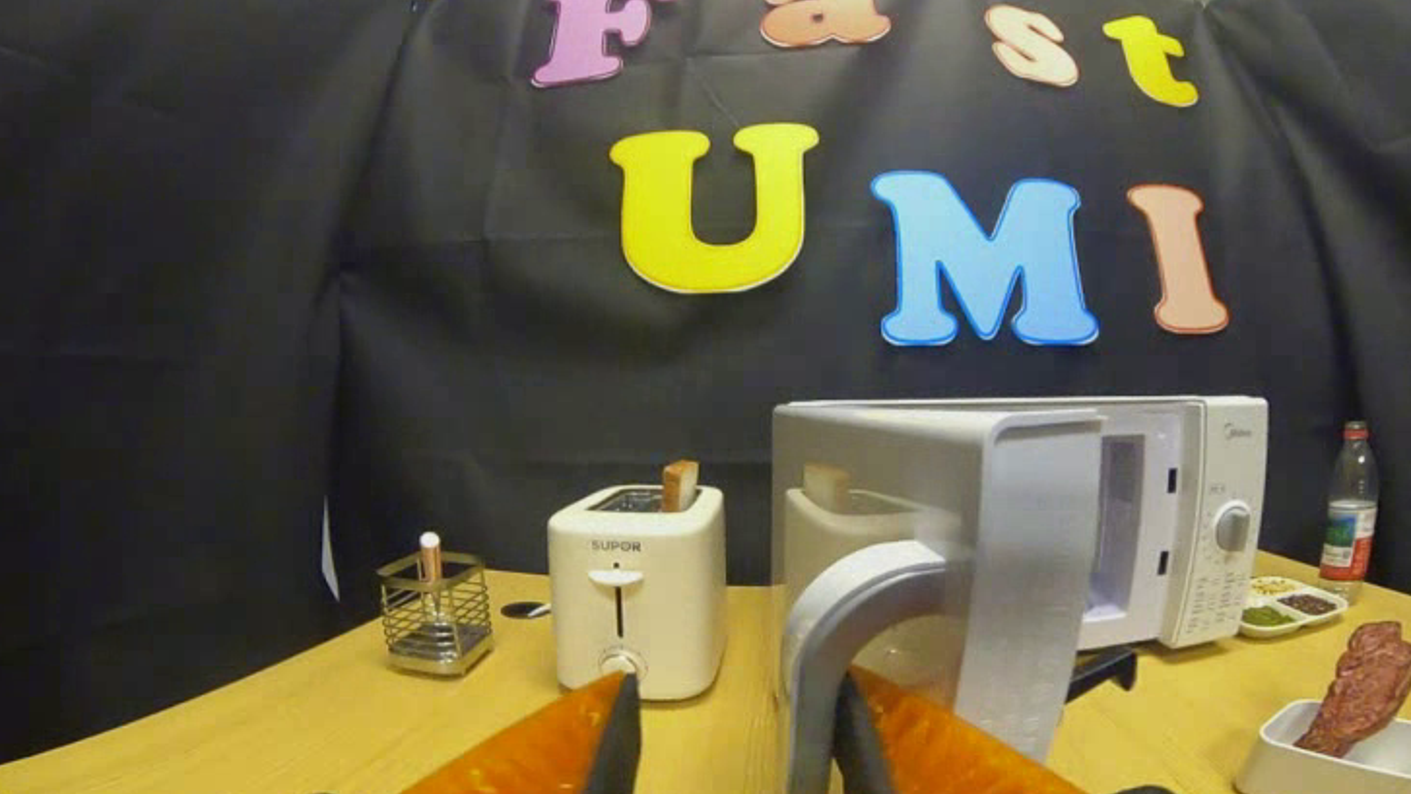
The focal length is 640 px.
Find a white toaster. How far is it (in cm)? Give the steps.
Pixel: (639, 560)
Opposite edges: (552, 593), (722, 593)
Apparent span = 722 − 552 = 170 px
True span ≈ 12.3 cm
Depth = focal length × true span / apparent span = 640 × 12.3 / 170 = 46.3 cm
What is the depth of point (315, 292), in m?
0.79
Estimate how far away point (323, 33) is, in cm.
70.5
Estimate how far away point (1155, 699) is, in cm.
34.0
